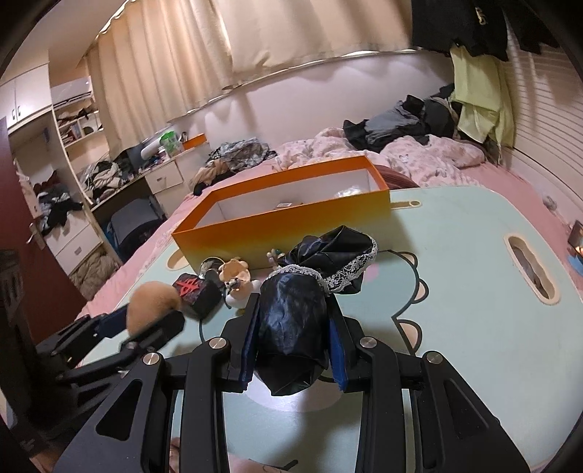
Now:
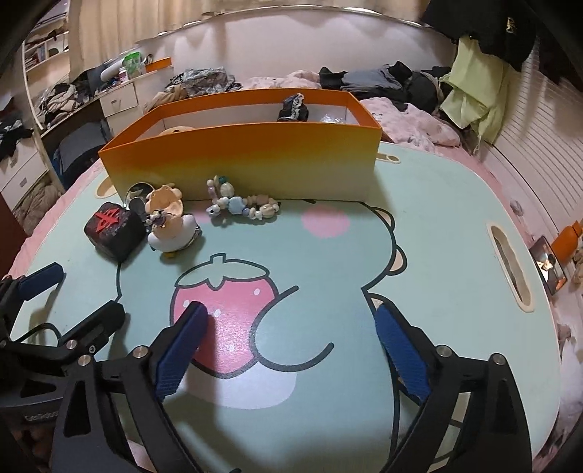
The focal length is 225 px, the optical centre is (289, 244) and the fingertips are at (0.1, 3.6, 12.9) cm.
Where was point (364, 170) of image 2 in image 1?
[384, 225]
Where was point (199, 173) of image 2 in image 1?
[257, 247]
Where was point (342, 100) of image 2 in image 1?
[362, 163]
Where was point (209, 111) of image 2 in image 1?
[256, 192]
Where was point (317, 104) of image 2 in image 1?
[343, 172]
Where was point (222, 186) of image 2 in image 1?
[279, 256]
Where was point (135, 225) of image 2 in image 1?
[212, 290]
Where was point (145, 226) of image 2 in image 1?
[220, 291]
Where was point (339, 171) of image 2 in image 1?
[365, 231]
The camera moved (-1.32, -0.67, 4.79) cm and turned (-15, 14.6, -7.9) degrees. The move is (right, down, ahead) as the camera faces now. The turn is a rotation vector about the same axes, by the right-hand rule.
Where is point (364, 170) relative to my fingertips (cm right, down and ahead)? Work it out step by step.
In image 1: (384, 225)
Lens distortion: small
With the camera's turn undone = (384, 225) rotated by (15, -14.6, 7.9) degrees = (330, 176)
Shift in x = 330 − 364 = -34 px
Pixels from centre = 330 − 289 = 41 px
Depth = (focal length × move right − pixels from centre × move ahead) / shift = (225 × (-1.32) − 41 × 4.79) / (-34) = (-297 − 196.39) / (-34) = -493.39 / (-34) = 14.5 cm
Right of the camera ≈ 5.2 cm
Down from the camera ≈ -5.1 cm
Offset = (right, down, depth) − fingertips = (5.2, -5.1, 14.5) − (0.1, 3.6, 12.9) = (5.1, -8.7, 1.6) cm
Between the fingers? no
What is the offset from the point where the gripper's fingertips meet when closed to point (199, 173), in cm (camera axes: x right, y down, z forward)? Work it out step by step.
In image 1: (257, 247)
Lens distortion: small
With the camera's turn undone = (257, 247) rotated by (15, -14.6, 7.9) degrees = (197, 175)
Shift in x = 197 − 199 = -2 px, too small to triangulate
Estimated depth ≈ 15.9 cm
Right of the camera ≈ -7.1 cm
Down from the camera ≈ -5.5 cm
Offset = (right, down, depth) − fingertips = (-7.1, -5.5, 15.9) − (0.1, 3.6, 12.9) = (-7.2, -9.1, 3.0) cm
Between the fingers? no
